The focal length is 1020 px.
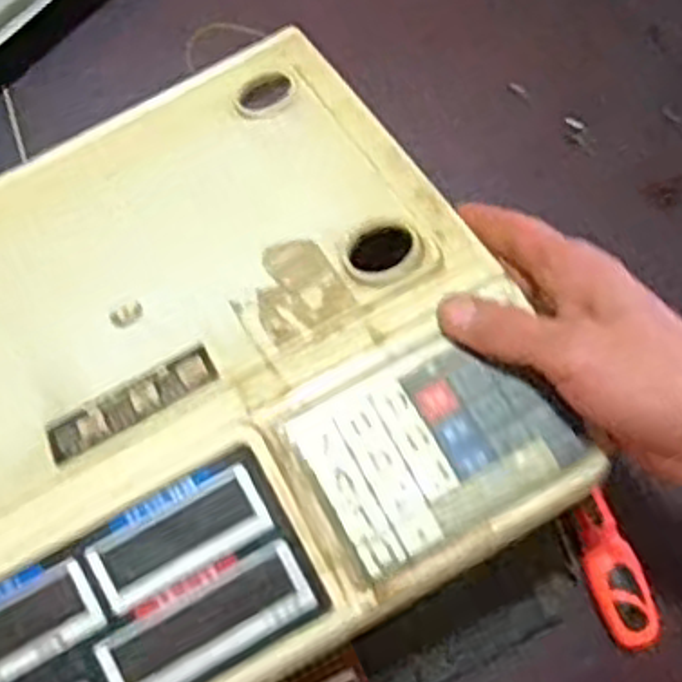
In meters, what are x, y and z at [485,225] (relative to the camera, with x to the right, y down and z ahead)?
(0.069, -0.056, 0.482)

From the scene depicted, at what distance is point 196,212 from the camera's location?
530 mm

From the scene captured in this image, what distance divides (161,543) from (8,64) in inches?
16.35

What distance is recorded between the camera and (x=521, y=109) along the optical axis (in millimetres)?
716

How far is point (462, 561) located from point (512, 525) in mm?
26

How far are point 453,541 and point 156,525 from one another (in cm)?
12.3

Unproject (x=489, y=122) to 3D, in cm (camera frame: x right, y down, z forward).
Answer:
(10.6, -15.7, 71.9)

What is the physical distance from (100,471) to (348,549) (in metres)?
0.110

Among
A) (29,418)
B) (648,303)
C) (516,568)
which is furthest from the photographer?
(516,568)

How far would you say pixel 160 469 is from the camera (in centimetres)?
43.8

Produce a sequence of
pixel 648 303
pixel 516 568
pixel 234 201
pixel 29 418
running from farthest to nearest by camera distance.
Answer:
pixel 516 568 > pixel 234 201 > pixel 29 418 > pixel 648 303

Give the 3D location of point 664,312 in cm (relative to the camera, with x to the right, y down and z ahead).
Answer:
(12.9, -1.3, 41.1)

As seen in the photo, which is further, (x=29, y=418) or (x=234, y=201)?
(x=234, y=201)

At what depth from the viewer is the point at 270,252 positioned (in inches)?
19.47

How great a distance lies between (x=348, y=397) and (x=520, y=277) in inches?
3.80

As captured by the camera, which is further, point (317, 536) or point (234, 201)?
point (234, 201)

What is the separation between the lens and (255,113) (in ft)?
1.848

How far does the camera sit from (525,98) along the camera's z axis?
71.5 centimetres

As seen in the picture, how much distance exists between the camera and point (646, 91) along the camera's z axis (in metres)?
0.708

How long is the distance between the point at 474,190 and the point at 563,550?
0.247 meters

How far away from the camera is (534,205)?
716 mm

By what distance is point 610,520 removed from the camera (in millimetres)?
644
